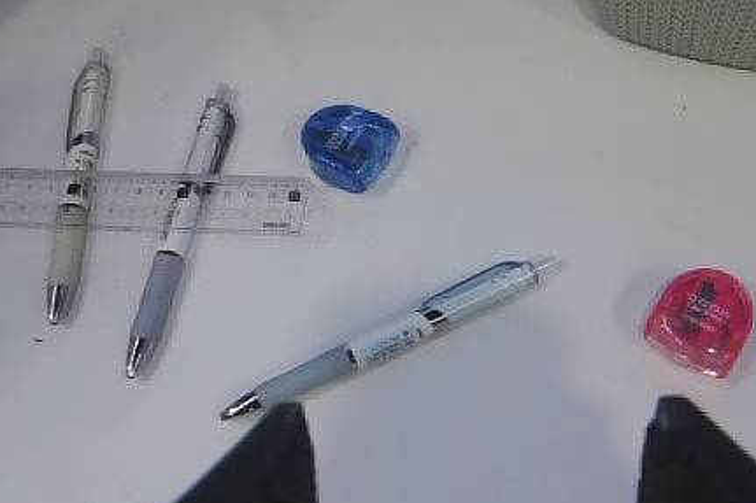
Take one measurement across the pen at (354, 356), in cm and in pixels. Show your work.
Real size ≈ 14.8 cm
Endpoints: (226, 420), (551, 258)
Apparent size = sqrt((551 - 226)^2 + (420 - 258)^2) = 363 px
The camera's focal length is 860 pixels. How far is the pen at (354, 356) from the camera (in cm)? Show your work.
Depth = focal length * real size / apparent size = 860 * 14.8 / 363 = 35.1 cm
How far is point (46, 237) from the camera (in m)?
0.388
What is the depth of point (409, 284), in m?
0.368
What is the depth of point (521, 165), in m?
0.395
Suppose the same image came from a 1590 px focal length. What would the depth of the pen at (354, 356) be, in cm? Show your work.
Depth = focal length * real size / apparent size = 1590 * 14.8 / 363 = 64.8 cm
